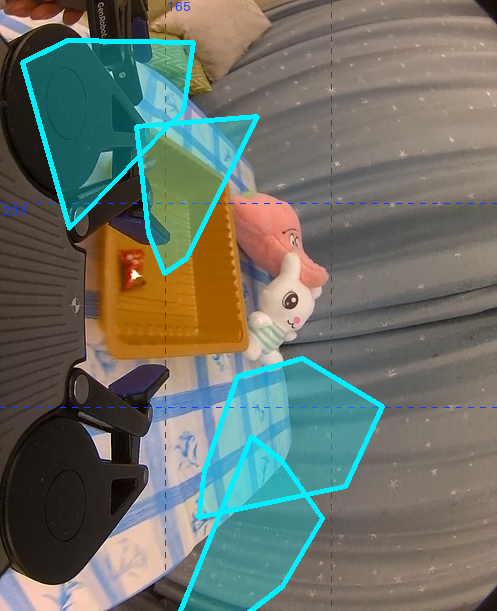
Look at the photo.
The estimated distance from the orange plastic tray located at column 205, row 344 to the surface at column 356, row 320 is 0.450 meters.
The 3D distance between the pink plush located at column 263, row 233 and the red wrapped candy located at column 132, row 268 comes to 0.271 meters.
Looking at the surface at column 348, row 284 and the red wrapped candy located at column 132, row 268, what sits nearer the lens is the red wrapped candy located at column 132, row 268.
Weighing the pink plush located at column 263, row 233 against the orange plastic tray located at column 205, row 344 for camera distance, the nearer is the orange plastic tray.
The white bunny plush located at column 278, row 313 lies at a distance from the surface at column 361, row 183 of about 0.483 meters.
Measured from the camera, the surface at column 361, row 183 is 0.663 meters away.
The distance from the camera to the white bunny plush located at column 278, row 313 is 0.455 meters.
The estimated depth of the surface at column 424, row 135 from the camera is 0.553 meters.
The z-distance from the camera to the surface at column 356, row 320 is 0.624 meters.
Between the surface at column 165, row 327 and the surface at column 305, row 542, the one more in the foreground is the surface at column 165, row 327.
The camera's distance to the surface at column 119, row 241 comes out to 0.304 meters.
